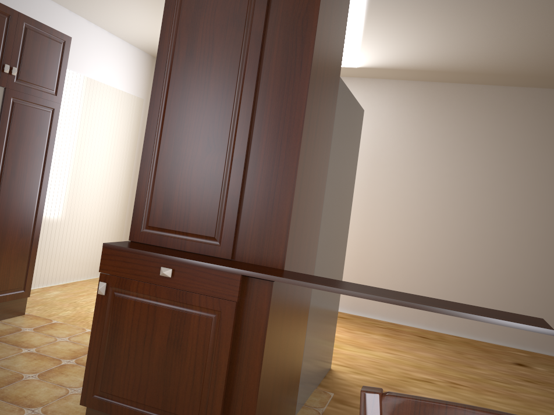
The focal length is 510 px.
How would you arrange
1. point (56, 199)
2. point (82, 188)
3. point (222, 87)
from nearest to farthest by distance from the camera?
point (222, 87)
point (56, 199)
point (82, 188)

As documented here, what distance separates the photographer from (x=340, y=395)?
3090 millimetres

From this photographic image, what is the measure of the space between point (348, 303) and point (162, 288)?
3596mm

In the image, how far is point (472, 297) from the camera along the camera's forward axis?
5.04 metres

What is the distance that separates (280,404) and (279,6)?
1.74 m

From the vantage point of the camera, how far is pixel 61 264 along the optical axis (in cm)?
481

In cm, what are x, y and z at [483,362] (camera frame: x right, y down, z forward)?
(164, 123, 424)

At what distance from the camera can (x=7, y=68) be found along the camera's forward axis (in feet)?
10.3

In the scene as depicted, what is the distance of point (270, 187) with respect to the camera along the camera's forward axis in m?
2.14

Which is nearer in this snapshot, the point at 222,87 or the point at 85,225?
the point at 222,87

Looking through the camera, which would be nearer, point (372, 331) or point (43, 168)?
point (43, 168)

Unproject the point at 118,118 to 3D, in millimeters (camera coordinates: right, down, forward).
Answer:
(-1647, -920, 5262)

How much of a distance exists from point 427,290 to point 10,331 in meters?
3.67

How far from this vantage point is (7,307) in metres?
3.54

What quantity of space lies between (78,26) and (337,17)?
3037 millimetres

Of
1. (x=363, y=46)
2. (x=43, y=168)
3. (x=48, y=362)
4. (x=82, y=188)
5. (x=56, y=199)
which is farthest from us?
(x=82, y=188)

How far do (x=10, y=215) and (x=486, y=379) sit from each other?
349 centimetres

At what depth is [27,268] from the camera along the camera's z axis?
364 cm

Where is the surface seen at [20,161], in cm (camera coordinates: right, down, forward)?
(-171, -30, 340)

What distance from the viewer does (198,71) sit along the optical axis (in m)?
2.23

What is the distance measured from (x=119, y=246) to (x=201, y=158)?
498mm

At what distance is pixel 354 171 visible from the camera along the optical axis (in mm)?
3428
